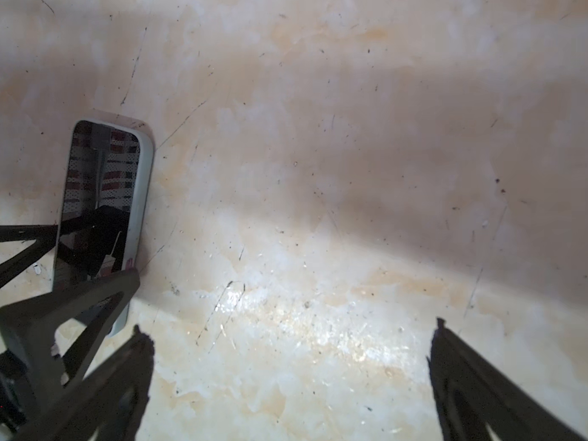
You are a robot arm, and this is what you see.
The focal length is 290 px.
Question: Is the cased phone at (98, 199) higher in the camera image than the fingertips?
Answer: Yes

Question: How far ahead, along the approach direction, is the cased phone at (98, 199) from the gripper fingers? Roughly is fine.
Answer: Roughly 5 in

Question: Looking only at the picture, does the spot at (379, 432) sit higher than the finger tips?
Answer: No

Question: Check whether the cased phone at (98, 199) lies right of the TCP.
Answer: No

